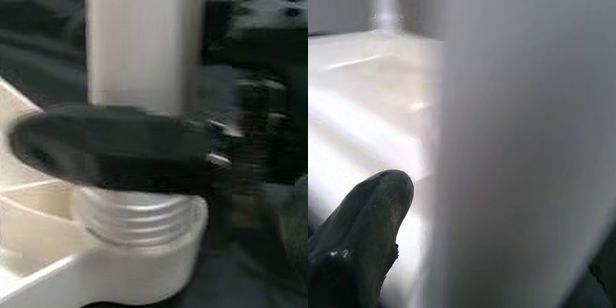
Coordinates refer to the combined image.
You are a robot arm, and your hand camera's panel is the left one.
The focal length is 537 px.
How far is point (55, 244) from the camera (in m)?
0.20
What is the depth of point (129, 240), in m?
0.18
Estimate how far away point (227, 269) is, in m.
0.21
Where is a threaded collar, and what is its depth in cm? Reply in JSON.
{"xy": [138, 216], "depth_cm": 17.7}
